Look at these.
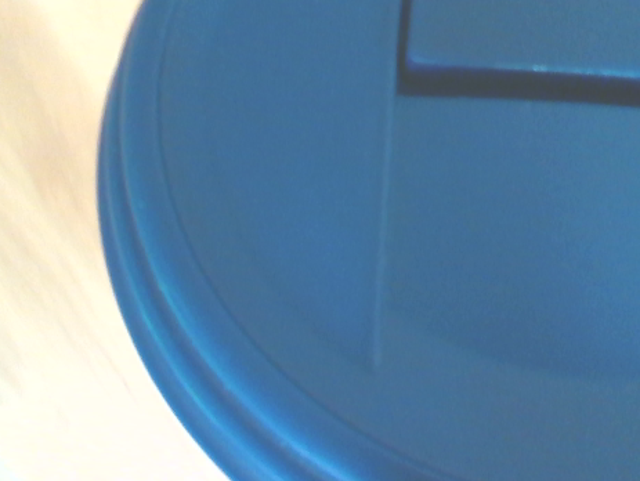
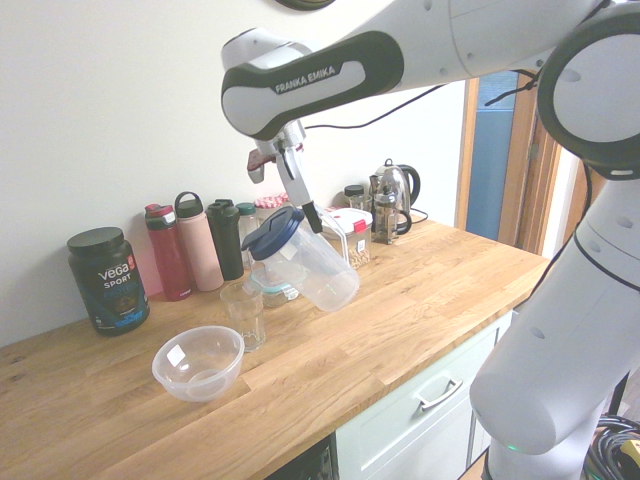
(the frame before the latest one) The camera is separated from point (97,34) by 343 millimeters.
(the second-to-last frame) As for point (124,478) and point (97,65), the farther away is point (124,478).
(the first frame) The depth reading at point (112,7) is 341 millimeters.
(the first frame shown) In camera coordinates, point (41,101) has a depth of 349 millimeters.
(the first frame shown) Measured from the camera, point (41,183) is 360 millimeters away.
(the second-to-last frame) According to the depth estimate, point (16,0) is 335 millimeters from the camera.
